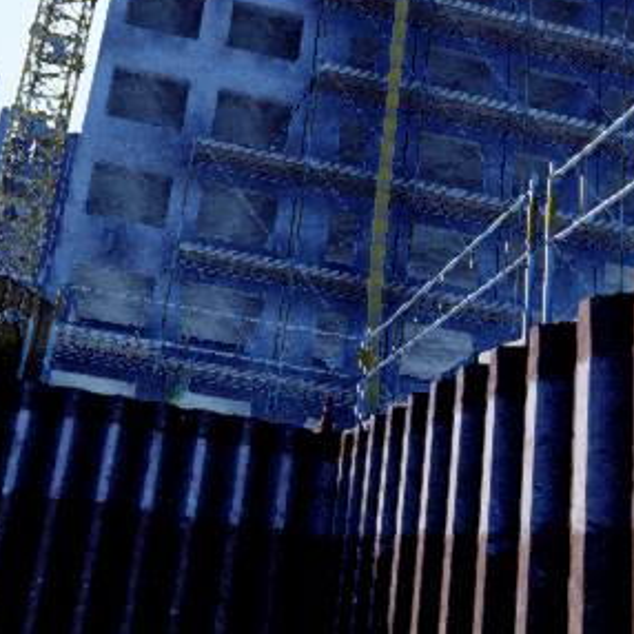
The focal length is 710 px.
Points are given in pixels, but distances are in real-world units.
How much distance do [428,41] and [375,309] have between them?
11.6 meters

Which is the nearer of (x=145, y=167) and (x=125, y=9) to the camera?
(x=145, y=167)

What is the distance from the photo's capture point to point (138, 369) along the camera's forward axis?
76.9 feet

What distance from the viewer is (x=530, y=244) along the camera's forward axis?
5.39 meters

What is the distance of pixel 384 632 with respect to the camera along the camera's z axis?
6.03 m

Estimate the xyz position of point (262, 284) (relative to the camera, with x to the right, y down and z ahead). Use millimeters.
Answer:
(-2095, -1046, 25834)

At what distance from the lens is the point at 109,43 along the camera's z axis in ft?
89.6

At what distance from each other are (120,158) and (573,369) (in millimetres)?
24092

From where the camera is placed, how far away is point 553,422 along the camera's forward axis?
4.27 meters

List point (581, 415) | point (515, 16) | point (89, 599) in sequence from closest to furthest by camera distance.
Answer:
point (581, 415) < point (89, 599) < point (515, 16)

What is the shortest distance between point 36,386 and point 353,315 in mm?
19281

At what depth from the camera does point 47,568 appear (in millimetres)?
7034

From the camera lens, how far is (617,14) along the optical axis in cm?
3511

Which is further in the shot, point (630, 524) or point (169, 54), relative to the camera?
point (169, 54)

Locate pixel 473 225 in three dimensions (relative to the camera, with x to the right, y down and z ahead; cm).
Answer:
(581, -336, 2885)

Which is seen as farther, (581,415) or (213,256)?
(213,256)

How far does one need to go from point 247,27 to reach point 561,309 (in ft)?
57.1

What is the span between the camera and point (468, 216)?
28.9 meters

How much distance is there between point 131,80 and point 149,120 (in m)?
2.59

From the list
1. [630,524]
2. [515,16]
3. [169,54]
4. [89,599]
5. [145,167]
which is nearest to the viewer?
[630,524]

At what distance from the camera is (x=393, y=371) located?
26.1 m

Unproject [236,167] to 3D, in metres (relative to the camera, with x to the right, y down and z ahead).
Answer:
(-3.18, -5.44, 27.04)

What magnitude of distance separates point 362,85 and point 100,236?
11.4 meters
